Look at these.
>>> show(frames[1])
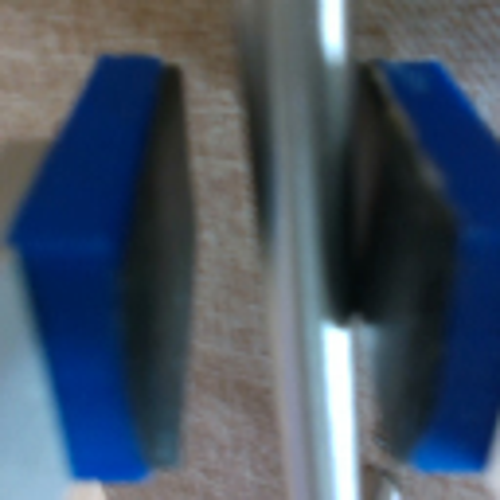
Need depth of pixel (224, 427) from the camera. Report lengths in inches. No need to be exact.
5 in from the camera.
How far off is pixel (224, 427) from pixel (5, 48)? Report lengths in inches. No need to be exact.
3 in or so.
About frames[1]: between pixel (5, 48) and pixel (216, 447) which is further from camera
That would be pixel (216, 447).
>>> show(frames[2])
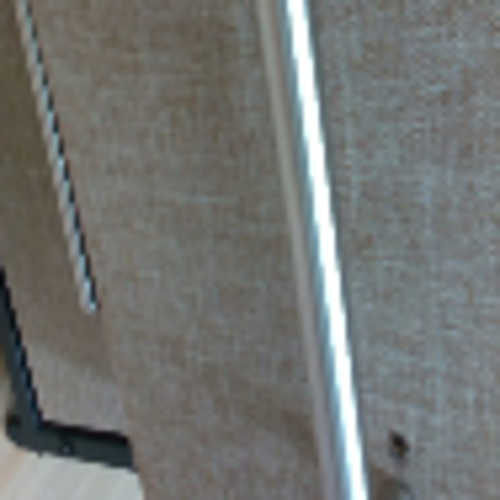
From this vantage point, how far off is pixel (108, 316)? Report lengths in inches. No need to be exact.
Approximately 9 in.
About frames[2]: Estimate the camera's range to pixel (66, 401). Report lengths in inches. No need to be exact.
Roughly 19 in from the viewpoint.
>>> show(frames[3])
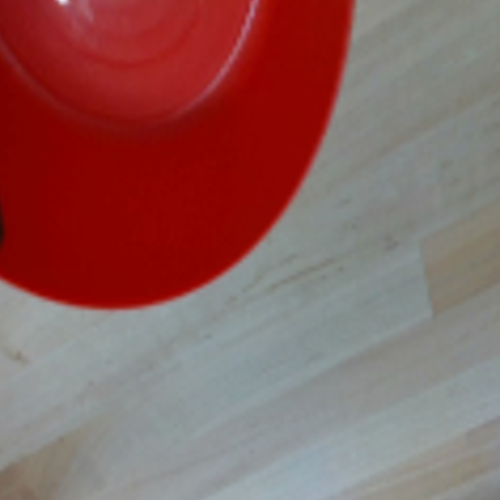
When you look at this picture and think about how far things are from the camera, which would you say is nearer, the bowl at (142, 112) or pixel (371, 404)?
The bowl at (142, 112) is closer to the camera.
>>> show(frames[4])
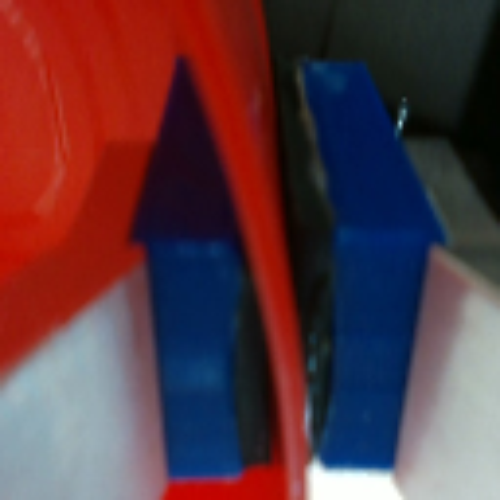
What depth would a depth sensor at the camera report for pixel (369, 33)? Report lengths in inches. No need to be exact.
Approximately 12 in.
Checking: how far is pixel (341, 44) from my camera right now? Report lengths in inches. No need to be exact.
Roughly 12 in from the viewpoint.
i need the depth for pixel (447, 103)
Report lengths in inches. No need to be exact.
About 12 in from the camera.
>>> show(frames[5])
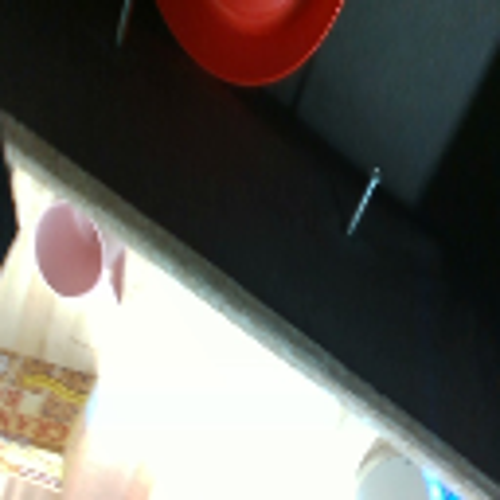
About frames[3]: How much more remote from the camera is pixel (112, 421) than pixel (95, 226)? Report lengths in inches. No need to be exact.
Just about 4 in.
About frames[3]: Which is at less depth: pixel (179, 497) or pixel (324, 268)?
Closer: pixel (324, 268)
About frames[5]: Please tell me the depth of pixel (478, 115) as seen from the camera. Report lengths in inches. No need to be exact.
I'd estimate 12 in.
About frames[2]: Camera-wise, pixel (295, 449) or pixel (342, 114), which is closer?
Pixel (342, 114) is closer.
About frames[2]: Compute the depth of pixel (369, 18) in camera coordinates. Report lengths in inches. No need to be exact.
6 in or so.
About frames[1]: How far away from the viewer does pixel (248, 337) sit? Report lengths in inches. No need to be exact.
It's roughly 5 in from the lens.
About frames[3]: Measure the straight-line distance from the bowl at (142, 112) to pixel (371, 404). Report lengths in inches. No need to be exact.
I'd say 6 in.
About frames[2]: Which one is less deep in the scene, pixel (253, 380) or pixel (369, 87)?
Going with pixel (369, 87).
